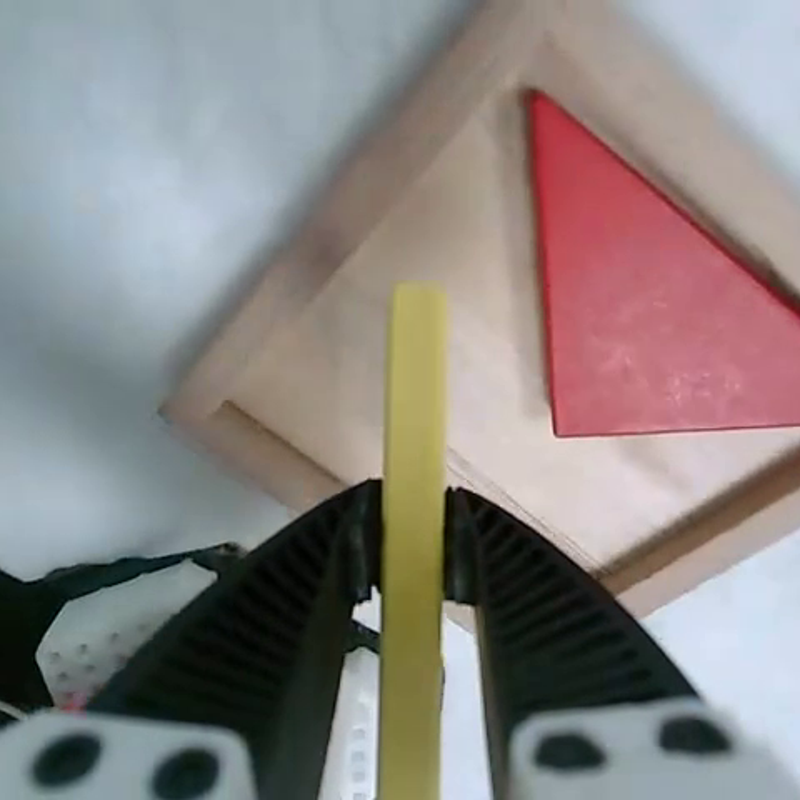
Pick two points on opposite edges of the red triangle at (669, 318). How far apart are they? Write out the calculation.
Real span ≈ 4.6 cm
Opposite edges: (575, 435), (726, 249)
Span in pixels = √((726 - 575)² + (435 - 249)²) = 240 px
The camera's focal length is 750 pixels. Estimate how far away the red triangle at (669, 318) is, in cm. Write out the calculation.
Depth = focal length × real span / span in pixels = 750 × 4.6 / 240 = 14.4 cm
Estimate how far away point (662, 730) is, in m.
0.075
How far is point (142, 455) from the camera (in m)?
0.182
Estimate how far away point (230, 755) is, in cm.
7.3
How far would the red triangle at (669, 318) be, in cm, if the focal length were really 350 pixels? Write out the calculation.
Depth = focal length × real span / span in pixels = 350 × 4.6 / 240 = 6.7 cm
